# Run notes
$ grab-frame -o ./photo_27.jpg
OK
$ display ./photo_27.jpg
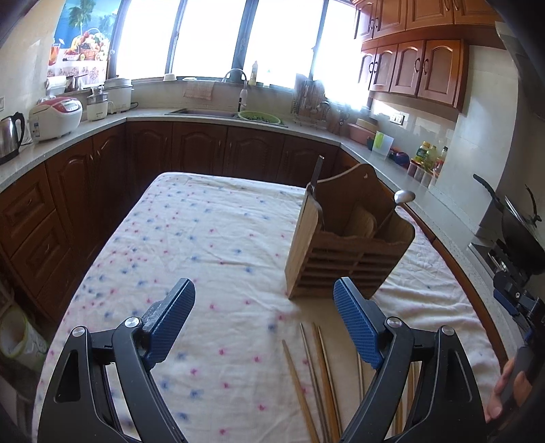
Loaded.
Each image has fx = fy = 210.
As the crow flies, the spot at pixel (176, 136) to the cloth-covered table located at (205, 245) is 1.10 m.
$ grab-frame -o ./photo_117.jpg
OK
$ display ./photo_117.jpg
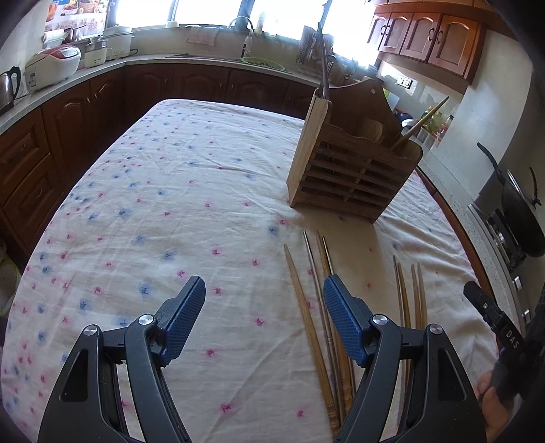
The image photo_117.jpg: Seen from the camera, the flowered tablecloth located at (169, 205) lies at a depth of 0.22 m.
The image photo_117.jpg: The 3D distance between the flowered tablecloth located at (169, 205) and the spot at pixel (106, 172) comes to 0.12 m.
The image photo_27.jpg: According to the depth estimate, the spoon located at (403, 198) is 0.25 m from the camera.
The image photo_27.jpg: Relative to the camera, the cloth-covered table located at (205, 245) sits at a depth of 0.33 m.
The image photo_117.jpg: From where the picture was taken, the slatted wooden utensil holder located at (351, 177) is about 0.23 m away.
